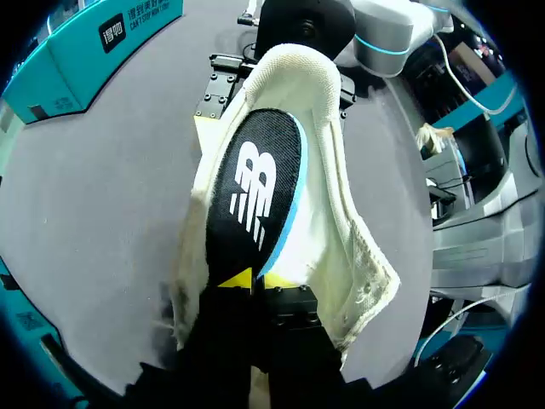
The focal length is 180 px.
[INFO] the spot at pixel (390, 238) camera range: 204 mm
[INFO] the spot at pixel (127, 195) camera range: 133 mm
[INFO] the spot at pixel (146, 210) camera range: 137 mm
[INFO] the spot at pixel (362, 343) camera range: 158 mm
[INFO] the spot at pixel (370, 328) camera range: 166 mm
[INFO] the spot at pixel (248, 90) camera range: 80 mm
